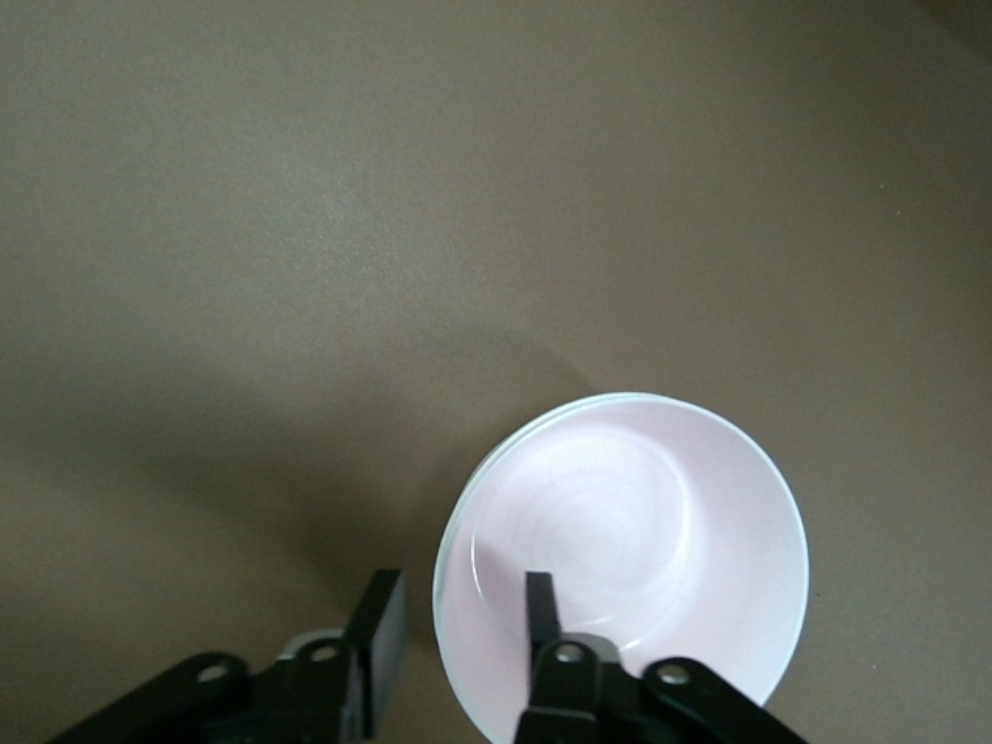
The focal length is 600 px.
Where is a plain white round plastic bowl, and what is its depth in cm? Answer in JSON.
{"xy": [662, 523], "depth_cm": 20.8}
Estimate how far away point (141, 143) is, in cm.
17.8
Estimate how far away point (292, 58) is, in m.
0.19
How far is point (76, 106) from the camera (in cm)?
17.4
